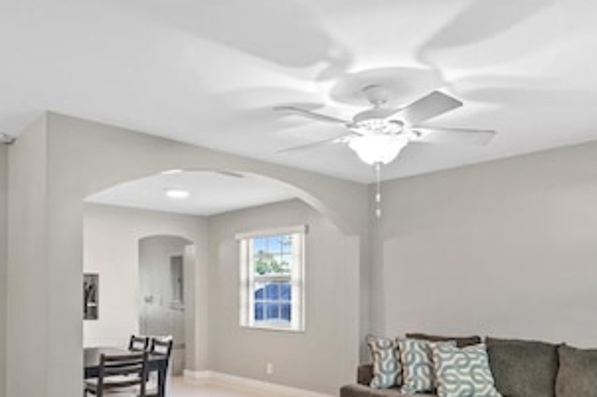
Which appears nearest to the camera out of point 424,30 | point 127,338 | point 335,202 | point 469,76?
point 424,30

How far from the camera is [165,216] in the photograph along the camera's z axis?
7625mm

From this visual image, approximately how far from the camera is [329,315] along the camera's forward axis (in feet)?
19.6

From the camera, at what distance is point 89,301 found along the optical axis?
6.78 meters

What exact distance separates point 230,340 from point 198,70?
5.08 meters

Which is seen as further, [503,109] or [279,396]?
[279,396]

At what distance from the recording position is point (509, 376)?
3925 mm

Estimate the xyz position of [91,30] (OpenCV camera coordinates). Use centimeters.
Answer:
(-91, -73, 258)

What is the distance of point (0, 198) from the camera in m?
4.27

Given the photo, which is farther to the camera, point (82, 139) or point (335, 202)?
point (335, 202)

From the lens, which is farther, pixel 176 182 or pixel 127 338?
pixel 127 338

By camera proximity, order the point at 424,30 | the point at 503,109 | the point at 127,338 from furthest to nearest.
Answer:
the point at 127,338, the point at 503,109, the point at 424,30

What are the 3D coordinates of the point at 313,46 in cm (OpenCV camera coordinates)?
(8, -69, 262)

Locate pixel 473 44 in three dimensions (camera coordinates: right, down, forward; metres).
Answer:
(0.84, -0.71, 2.57)

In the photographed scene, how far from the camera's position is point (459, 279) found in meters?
4.72

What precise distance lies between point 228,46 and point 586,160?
118 inches

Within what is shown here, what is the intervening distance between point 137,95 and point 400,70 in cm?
157

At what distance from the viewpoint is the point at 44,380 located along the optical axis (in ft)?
11.1

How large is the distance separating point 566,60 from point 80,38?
2.37 metres

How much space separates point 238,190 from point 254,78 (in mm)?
3225

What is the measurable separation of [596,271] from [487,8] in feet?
8.45

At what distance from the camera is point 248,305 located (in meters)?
7.11

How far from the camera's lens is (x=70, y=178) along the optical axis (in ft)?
12.1
